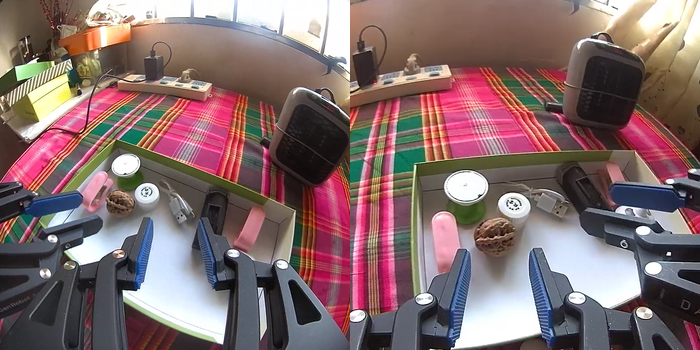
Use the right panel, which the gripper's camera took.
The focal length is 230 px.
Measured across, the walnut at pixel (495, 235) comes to 3.0 cm.
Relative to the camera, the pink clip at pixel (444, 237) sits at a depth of 15.2 cm.
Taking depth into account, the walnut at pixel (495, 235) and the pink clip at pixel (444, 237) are 3.5 cm apart.
